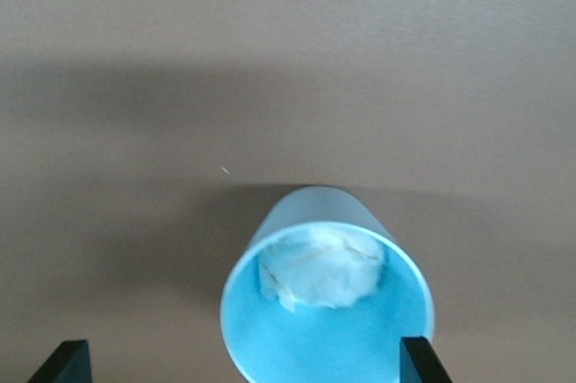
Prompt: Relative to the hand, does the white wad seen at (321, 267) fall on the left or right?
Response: Right.

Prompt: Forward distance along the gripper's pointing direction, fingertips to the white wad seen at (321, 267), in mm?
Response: 79 millimetres.

